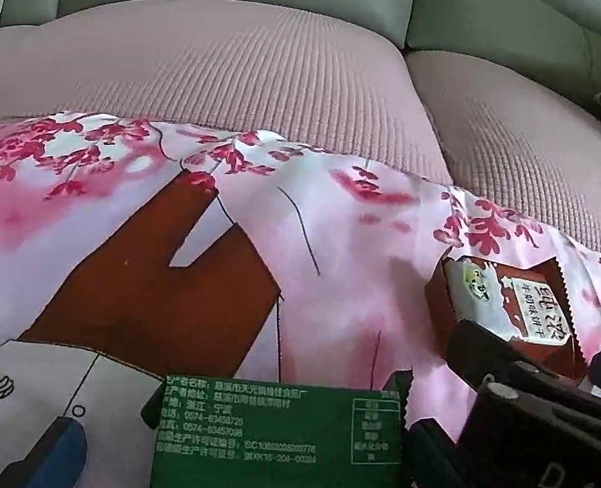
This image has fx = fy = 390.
Between the green snack packet at [277, 455] and the pink flowered cloth at [57, 270], the one that comes first in depth is the green snack packet.
The estimated depth of point [130, 194] from the camera is 18 cm.
The estimated distance from the pink flowered cloth at [57, 270] to the green snack packet at [277, 455] is 12 cm.
Relative to the camera, point [282, 254] sits at a depth of 16 cm.
As the crow flies, point [130, 194] to point [237, 168] is 6 cm.
